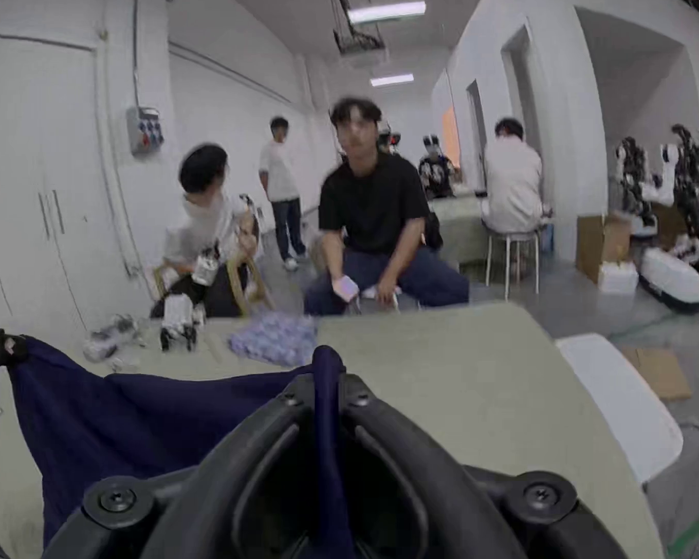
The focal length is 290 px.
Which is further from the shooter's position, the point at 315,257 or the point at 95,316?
the point at 315,257

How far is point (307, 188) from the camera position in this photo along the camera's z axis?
8.151m

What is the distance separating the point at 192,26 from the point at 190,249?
4375 millimetres

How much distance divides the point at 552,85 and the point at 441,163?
1.776m

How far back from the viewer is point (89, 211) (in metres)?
1.388

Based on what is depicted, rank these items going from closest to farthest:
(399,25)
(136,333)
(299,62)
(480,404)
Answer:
(480,404) → (136,333) → (399,25) → (299,62)

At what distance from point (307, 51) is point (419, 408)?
1042.4cm

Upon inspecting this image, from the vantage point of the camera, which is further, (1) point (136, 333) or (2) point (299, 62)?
(2) point (299, 62)

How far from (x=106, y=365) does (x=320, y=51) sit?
1040.3 centimetres

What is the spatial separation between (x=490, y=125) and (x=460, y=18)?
16.888 ft

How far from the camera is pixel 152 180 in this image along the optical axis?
1.995 meters

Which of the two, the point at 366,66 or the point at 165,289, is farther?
the point at 366,66

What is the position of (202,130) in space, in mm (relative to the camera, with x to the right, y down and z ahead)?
(-2165, -2177, 3572)

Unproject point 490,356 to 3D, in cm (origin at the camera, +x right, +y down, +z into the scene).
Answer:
(37.1, 20.8, 70.4)

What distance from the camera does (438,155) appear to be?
11.127 feet

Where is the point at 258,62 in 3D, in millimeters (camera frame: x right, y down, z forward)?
(-2047, -4944, 5229)

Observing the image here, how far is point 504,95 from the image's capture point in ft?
9.318

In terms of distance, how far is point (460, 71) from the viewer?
167.06 inches

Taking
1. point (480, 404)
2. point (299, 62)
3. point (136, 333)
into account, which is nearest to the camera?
point (480, 404)

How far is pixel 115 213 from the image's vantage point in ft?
5.310

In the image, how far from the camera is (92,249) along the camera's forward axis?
4.702 feet

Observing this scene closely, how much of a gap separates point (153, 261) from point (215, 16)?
492.8 centimetres

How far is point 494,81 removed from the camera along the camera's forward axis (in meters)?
2.987
